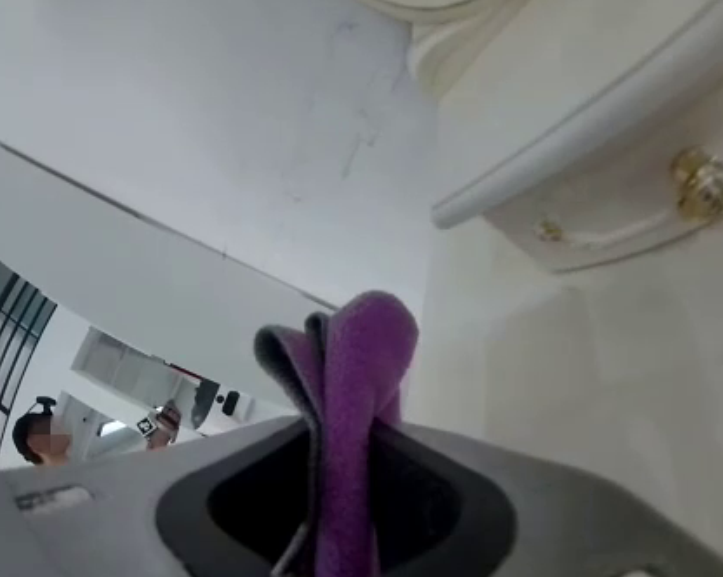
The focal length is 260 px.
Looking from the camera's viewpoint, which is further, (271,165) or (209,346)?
(209,346)

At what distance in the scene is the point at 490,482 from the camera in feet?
0.188

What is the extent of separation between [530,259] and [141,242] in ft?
2.124

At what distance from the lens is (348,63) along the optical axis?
183 millimetres

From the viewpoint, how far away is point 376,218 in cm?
34.1

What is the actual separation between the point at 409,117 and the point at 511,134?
171mm

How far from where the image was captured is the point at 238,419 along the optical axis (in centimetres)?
140.9

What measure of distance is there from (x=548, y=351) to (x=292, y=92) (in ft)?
0.962

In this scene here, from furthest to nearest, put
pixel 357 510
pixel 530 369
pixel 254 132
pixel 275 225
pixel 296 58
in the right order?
pixel 275 225, pixel 254 132, pixel 296 58, pixel 530 369, pixel 357 510

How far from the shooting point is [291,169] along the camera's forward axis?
0.300 meters

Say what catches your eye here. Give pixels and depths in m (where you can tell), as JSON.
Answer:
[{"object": "purple cloth", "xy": [357, 364], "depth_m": 0.097}, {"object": "drawer knob", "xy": [699, 179]}]

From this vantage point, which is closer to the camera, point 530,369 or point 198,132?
point 530,369

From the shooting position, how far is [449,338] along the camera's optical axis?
8.23 inches

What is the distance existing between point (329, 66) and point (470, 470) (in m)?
0.281

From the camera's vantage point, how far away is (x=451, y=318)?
21.7 cm

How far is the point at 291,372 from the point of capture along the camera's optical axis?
0.098 m

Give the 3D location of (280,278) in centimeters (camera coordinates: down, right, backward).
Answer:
(-2.1, -18.0, -56.8)

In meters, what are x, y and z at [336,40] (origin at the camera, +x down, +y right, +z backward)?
(-0.204, -0.017, -0.167)
